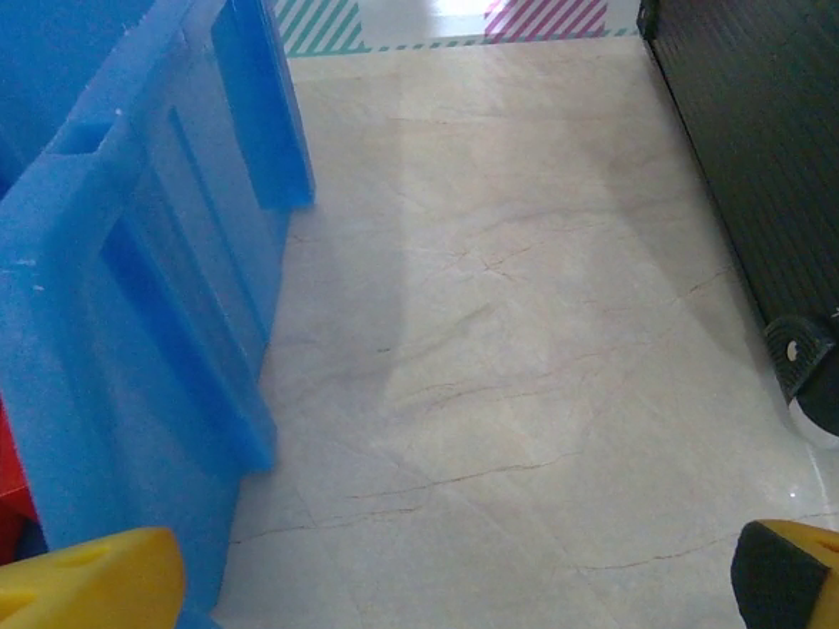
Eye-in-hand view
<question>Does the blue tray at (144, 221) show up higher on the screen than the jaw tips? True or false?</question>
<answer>True</answer>
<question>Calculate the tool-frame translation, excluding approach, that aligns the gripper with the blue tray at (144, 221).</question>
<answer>Left by 6.1 cm; up by 4.6 cm</answer>
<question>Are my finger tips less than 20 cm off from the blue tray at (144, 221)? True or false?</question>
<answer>True</answer>
